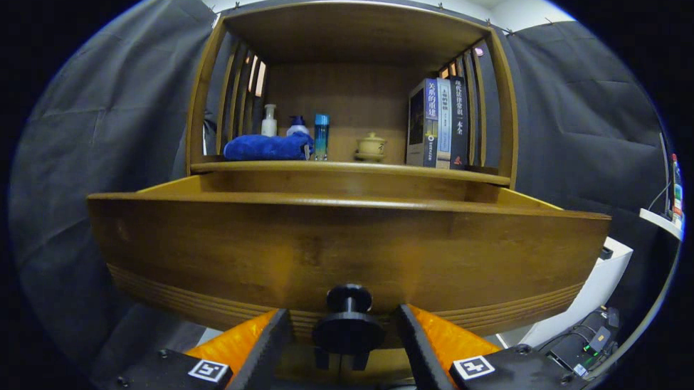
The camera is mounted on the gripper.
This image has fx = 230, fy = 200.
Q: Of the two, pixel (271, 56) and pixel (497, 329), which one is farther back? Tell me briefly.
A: The more distant is pixel (271, 56).
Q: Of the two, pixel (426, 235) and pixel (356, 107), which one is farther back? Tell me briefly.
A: The more distant is pixel (356, 107).
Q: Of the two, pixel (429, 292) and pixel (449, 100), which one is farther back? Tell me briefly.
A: The more distant is pixel (449, 100).
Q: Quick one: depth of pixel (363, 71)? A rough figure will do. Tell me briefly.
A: About 652 millimetres.
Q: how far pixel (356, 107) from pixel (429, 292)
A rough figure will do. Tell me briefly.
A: 662 millimetres or so.
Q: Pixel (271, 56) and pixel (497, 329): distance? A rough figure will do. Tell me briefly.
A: ~853 millimetres
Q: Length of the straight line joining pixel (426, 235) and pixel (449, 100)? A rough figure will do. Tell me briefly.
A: I'd say 501 millimetres.
